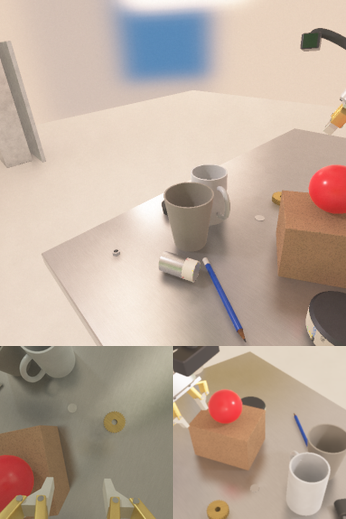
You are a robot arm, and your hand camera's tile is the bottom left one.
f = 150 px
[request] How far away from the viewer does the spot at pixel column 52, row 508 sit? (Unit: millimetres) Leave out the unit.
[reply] 230
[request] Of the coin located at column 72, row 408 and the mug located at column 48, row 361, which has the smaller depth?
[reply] mug
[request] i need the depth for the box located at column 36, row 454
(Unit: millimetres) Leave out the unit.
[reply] 230
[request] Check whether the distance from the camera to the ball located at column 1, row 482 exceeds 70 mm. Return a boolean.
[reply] True
